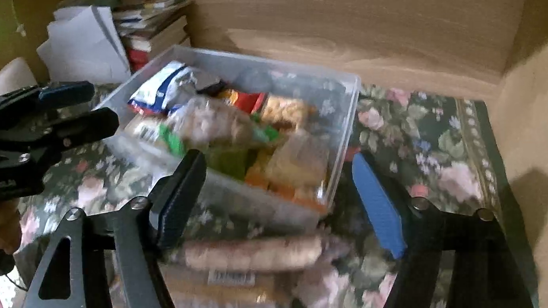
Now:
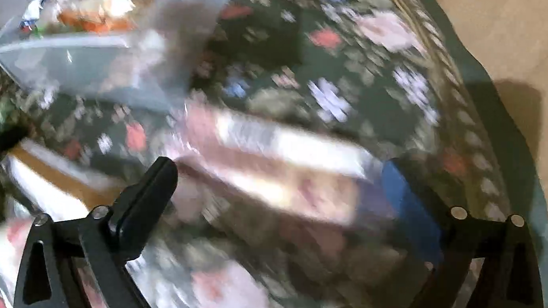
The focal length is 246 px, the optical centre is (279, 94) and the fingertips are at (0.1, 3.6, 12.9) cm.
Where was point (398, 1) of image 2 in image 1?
[469, 149]
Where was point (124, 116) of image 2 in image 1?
[257, 235]
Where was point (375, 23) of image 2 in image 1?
[452, 174]
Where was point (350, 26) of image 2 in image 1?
[435, 179]
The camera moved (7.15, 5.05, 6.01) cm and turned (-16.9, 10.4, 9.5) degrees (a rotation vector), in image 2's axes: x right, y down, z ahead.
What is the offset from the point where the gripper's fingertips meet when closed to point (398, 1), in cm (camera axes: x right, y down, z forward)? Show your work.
Same point in image 1: (469, 149)
Lens distortion: too large to triangulate
Depth by eye ≈ 21.3 cm
Right of the camera ≈ 12.0 cm
Down from the camera ≈ -9.3 cm
From the fingertips = (right, down, depth) - fingertips = (12.0, -9.3, 21.3) - (0.1, 3.6, 12.9) = (11.9, -12.9, 8.4) cm
Between the fingers? no
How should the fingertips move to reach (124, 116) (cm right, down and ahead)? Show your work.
Same point in image 1: (257, 235)
Lens distortion: too large to triangulate
Depth by eye ≈ 14.7 cm
Right of the camera ≈ -10.9 cm
Down from the camera ≈ 1.6 cm
From the fingertips = (right, down, depth) - fingertips = (-10.9, 1.6, 14.7) - (0.1, 3.6, 12.9) = (-11.0, -2.0, 1.8) cm
Between the fingers? no
